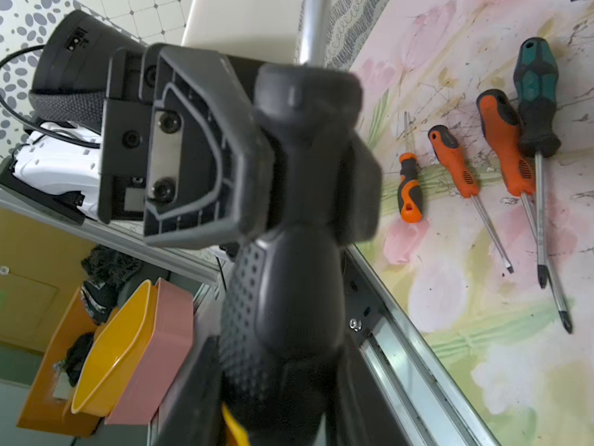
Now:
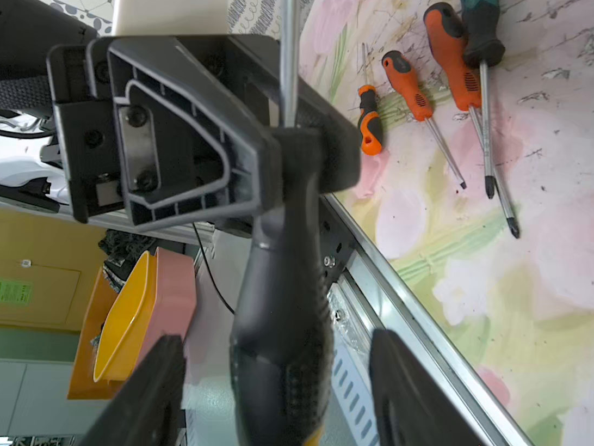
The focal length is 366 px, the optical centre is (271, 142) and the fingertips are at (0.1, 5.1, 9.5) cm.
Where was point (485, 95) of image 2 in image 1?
[539, 185]
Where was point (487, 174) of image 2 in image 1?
[539, 263]
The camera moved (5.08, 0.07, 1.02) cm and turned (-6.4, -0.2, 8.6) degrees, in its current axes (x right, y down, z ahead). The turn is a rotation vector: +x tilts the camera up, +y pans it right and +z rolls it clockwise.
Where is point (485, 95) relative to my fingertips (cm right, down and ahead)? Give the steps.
In image 1: (539, 185)
Lens distortion: small
Corrected for the turn = (539, 185) rotated by (6.4, 0.2, -8.6) degrees = (541, 103)
Parallax in x = 541 − 485 = 56 px
Pixels from centre = 541 − 271 = 270 px
Depth = (focal length × move right − pixels from centre × move ahead) ÷ parallax = (366 × 5.08 − 270 × 1.02) ÷ 56 = (1859.28 − 275.4) ÷ 56 = 1583.88 ÷ 56 = 28.3 cm
Right of the camera ≈ 16.6 cm
Down from the camera ≈ -3.4 cm
From the fingertips = (right, down, depth) − fingertips = (16.6, -3.4, 28.3) − (0.1, 5.1, 9.5) = (16.5, -8.5, 18.8) cm
Between the fingers? no
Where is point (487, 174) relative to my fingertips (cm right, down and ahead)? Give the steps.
In image 1: (539, 263)
Lens distortion: small
Corrected for the turn = (539, 263) rotated by (6.4, 0.2, -8.6) degrees = (546, 179)
Parallax in x = 546 − 487 = 59 px
Pixels from centre = 546 − 271 = 275 px
Depth = (focal length × move right − pixels from centre × move ahead) ÷ parallax = (366 × 5.08 − 275 × 1.02) ÷ 59 = (1859.28 − 280.5) ÷ 59 = 1578.78 ÷ 59 = 26.8 cm
Right of the camera = (x − centre x) × depth ÷ focal length = (487 − 271) × 26.8 ÷ 366 = 15.8 cm
Down from the camera = (y − centre y) × depth ÷ focal length = (174 − 142) × 26.8 ÷ 366 = 2.3 cm
From the fingertips = (right, down, depth) − fingertips = (15.8, 2.3, 26.8) − (0.1, 5.1, 9.5) = (15.7, -2.8, 17.3) cm
Between the fingers? no
